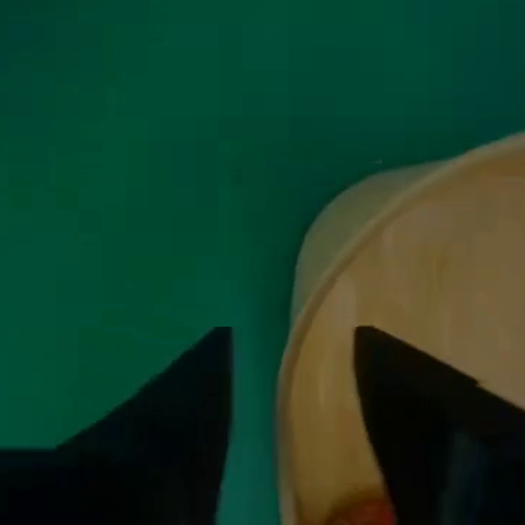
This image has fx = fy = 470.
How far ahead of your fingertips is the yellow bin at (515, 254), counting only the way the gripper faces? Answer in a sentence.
The forward distance from the fingertips along the approach axis to the yellow bin is 8.4 centimeters.

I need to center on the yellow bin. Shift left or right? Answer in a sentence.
To line up with the yellow bin, the gripper must shift right.

